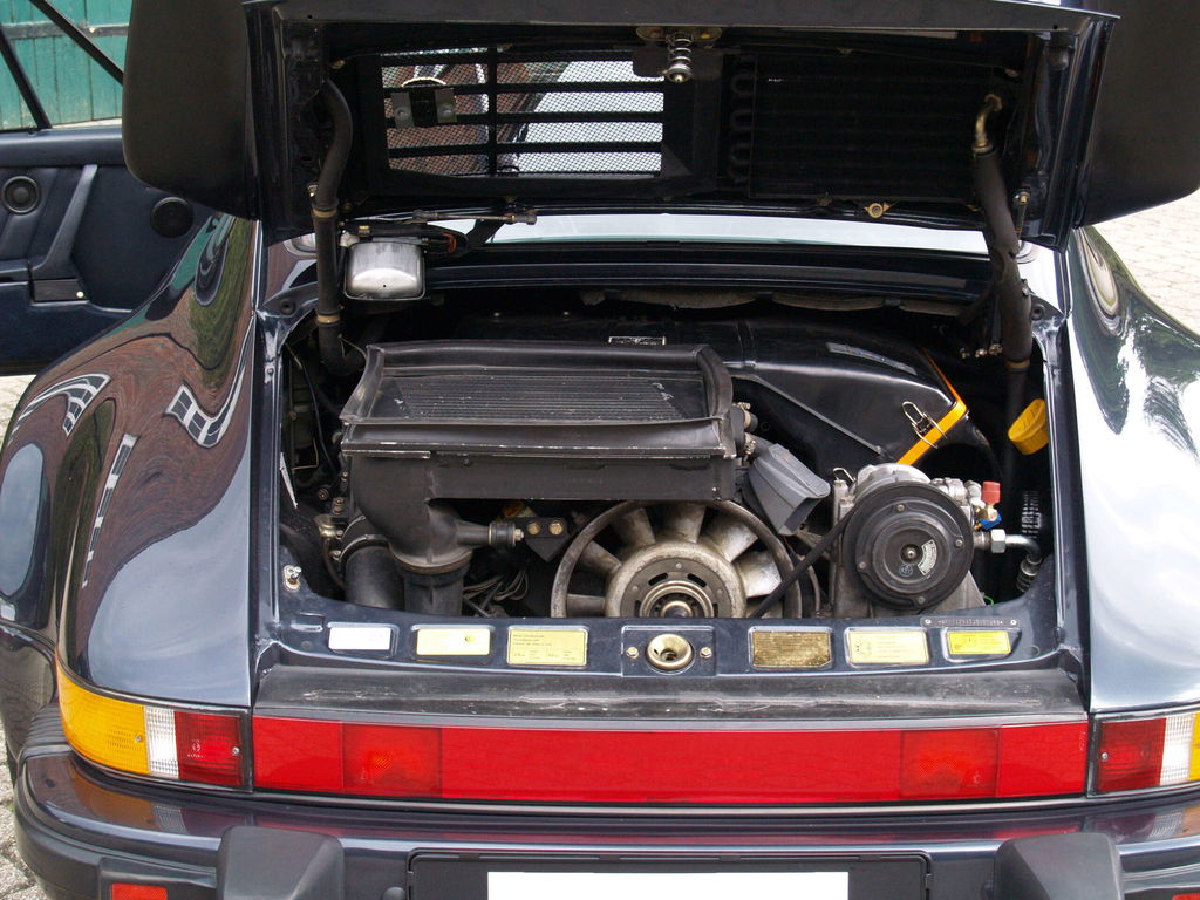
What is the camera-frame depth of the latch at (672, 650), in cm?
249.4
